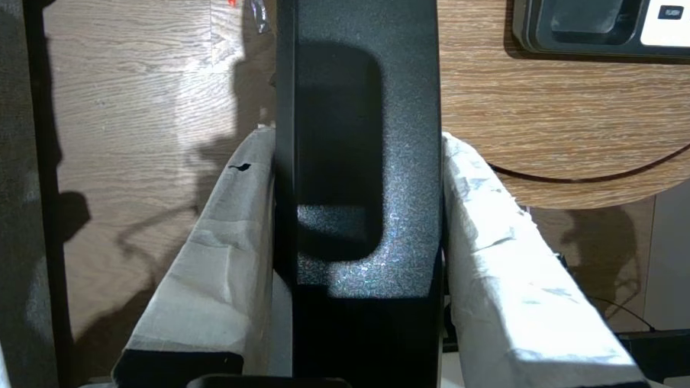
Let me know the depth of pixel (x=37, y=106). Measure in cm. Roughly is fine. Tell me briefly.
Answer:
In camera coordinates, pixel (x=37, y=106) has a depth of 76 cm.
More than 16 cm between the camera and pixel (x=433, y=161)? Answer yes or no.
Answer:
no
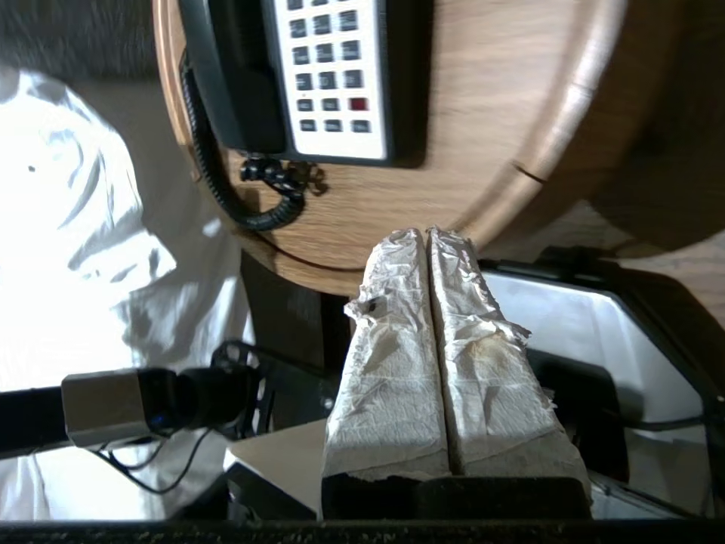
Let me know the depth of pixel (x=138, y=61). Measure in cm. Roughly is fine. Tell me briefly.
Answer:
In camera coordinates, pixel (x=138, y=61) has a depth of 69 cm.
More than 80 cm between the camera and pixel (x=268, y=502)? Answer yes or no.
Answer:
no
